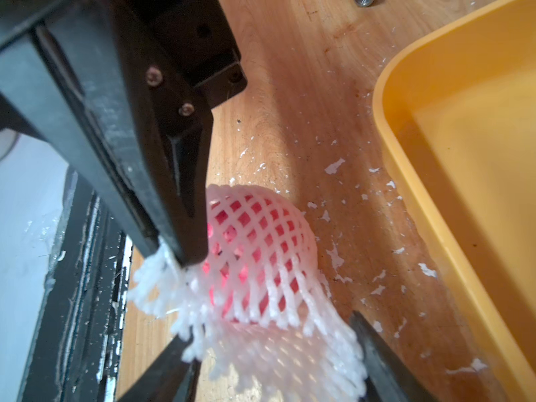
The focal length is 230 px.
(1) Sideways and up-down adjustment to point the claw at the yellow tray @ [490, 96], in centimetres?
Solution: To center the yellow tray on the tool axis, the gripper moves 17.1 centimetres to the right and 7.3 centimetres up.
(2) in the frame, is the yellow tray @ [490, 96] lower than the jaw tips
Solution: No.
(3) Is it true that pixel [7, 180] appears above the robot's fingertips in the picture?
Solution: Yes.
